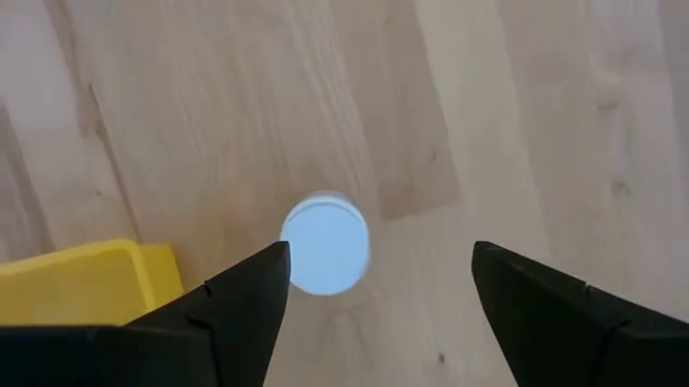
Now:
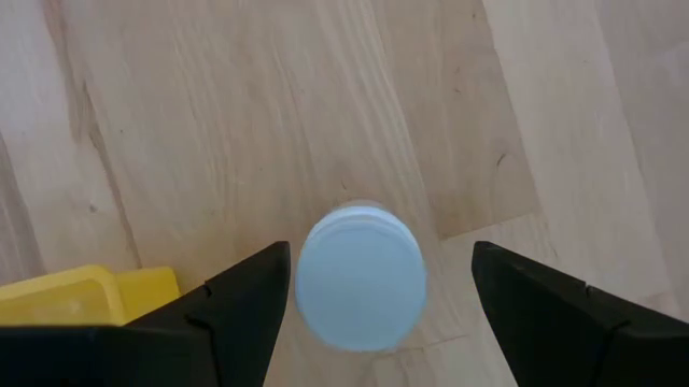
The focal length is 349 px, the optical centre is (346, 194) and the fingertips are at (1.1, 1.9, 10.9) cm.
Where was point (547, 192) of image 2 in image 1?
[467, 186]
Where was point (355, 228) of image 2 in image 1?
[322, 210]
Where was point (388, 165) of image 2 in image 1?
[346, 160]
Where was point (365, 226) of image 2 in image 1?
[328, 209]
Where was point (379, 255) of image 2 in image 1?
[337, 230]
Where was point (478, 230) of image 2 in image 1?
[415, 215]
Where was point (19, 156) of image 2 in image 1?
[31, 149]
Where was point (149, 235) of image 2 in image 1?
[148, 216]
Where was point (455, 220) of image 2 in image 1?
[397, 206]
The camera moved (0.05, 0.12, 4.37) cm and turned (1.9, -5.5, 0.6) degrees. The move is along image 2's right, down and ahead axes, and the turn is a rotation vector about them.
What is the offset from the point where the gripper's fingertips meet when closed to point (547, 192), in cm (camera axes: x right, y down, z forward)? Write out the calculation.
Match in image 1: (467, 186)
Lens distortion: small
Corrected for the turn = (467, 186) rotated by (-1.9, 5.5, -0.6) degrees = (506, 196)
Shift in x = 506 − 547 = -41 px
Pixels from centre = 506 − 346 = 160 px
Depth = (focal length × move right − pixels from centre × move ahead) / shift = (349 × 0.05 − 160 × 4.37) / (-41) = (17.45 − 699.2) / (-41) = -681.75 / (-41) = 16.6 cm
Right of the camera = (x − centre x) × depth / focal length = (547 − 346) × 16.6 / 349 = 9.6 cm
Down from the camera = (y − centre y) × depth / focal length = (192 − 194) × 16.6 / 349 = -0.1 cm
From the fingertips = (right, down, depth) − fingertips = (9.6, -0.1, 16.6) − (1.1, 1.9, 10.9) = (8.5, -2.0, 5.7) cm
Between the fingers? no
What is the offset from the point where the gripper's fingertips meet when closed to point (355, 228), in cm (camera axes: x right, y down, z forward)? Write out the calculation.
Match in image 1: (322, 210)
Lens distortion: small
Corrected for the turn = (322, 210) rotated by (-1.9, 5.5, -0.6) degrees = (356, 222)
Shift in y = 222 − 228 = -6 px, too small to triangulate
Estimated depth ≈ 9.8 cm
Right of the camera = (x − centre x) × depth / focal length = (355 − 346) × 9.8 / 349 = 0.3 cm
Down from the camera = (y − centre y) × depth / focal length = (228 − 194) × 9.8 / 349 = 1.0 cm
From the fingertips = (right, down, depth) − fingertips = (0.3, 1.0, 9.8) − (1.1, 1.9, 10.9) = (-0.8, -0.9, -1.1) cm
Between the fingers? maybe
